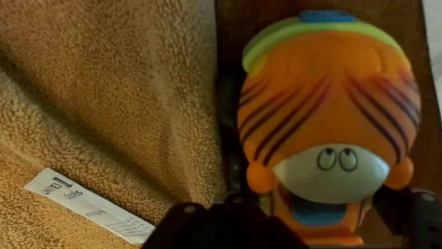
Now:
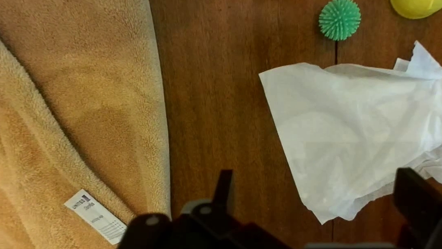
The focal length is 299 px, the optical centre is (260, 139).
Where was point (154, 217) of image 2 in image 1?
on the gripper
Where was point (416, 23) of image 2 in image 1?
out of view
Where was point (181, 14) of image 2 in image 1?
out of view
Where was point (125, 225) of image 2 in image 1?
[153, 225]
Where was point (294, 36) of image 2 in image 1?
out of view
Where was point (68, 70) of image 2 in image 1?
out of view
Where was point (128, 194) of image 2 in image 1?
[148, 165]
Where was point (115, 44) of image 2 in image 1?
out of view
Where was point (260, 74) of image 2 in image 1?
out of view
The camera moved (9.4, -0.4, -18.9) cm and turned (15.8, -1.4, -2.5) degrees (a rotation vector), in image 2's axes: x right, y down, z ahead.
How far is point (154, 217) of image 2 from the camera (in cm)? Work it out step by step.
Match in image 1: it moves with the camera, so can't triangulate
Depth by eye ≈ 10.9 cm
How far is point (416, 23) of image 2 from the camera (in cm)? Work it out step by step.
Match in image 1: out of view, so can't triangulate
Depth by eye ≈ 30.6 cm
